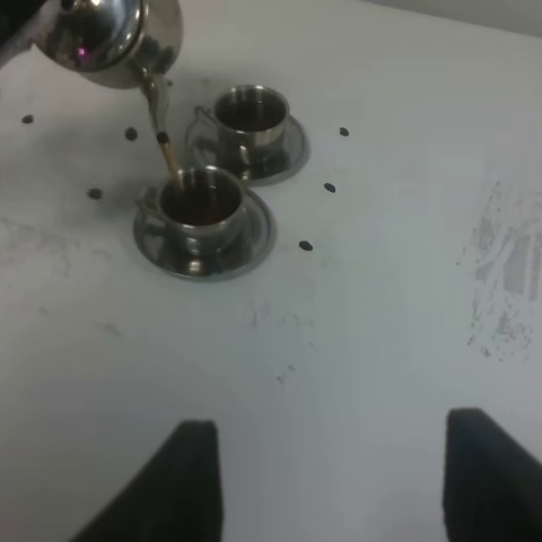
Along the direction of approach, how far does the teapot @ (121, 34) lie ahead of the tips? 28.8 cm.
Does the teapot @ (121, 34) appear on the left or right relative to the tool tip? Left.
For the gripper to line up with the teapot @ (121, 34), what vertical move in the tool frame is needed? 5.3 cm up.
